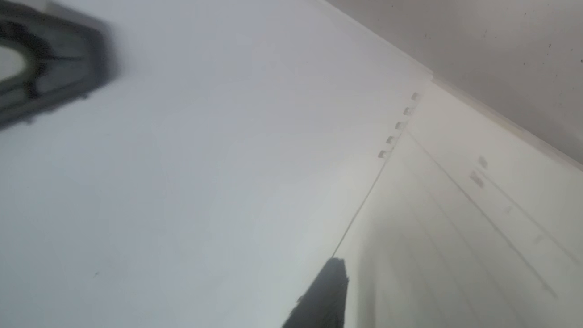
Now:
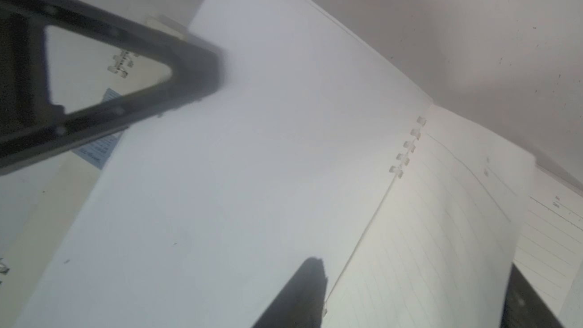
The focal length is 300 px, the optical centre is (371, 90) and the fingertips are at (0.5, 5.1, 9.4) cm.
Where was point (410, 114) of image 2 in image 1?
[397, 92]
